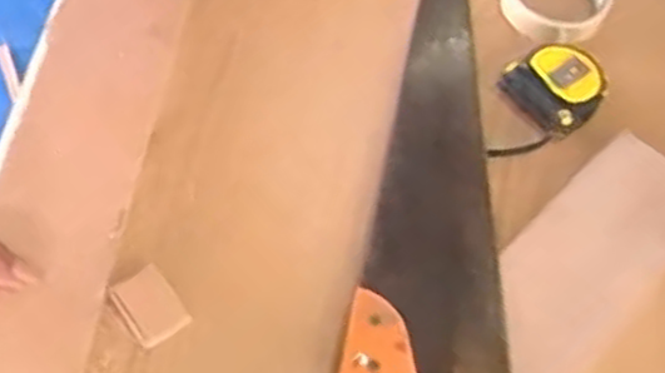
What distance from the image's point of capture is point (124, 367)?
589 mm

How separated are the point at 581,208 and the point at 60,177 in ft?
1.250

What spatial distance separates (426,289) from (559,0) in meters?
0.319

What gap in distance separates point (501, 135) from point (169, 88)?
0.271m

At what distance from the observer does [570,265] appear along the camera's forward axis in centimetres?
64.5

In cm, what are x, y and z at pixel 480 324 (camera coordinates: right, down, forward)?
(9.9, 9.3, 60.4)

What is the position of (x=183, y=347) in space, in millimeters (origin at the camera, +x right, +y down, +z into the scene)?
(-100, 108, 600)

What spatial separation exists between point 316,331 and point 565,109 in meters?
0.260

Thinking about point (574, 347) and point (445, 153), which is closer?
point (574, 347)

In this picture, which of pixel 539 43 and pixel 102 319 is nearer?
pixel 102 319

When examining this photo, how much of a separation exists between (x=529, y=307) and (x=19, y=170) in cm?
37.4

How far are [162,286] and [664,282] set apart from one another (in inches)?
13.96

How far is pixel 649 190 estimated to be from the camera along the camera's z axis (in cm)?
67.0

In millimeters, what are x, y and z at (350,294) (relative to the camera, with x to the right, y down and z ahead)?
(12, 75, 618)

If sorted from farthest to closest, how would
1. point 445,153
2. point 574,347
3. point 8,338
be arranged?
1. point 445,153
2. point 574,347
3. point 8,338

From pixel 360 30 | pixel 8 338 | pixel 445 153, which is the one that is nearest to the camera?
pixel 8 338

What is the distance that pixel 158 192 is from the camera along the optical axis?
2.137 feet

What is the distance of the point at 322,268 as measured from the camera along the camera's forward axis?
0.641 metres

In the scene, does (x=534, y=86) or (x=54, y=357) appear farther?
(x=534, y=86)

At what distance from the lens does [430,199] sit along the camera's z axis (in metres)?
0.669

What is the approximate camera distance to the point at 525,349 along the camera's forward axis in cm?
61.9

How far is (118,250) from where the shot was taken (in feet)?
2.031

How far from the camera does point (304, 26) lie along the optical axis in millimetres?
759
